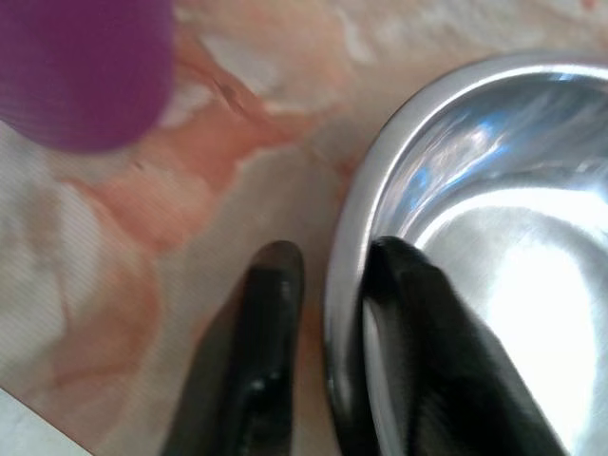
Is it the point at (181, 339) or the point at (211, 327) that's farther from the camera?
point at (181, 339)
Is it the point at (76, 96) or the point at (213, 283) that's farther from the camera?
point at (213, 283)
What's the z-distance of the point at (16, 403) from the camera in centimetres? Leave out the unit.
9.8
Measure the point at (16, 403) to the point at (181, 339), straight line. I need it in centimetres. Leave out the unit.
4.2
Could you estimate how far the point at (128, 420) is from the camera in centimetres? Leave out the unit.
10.2
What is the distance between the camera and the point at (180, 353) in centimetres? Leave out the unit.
11.0
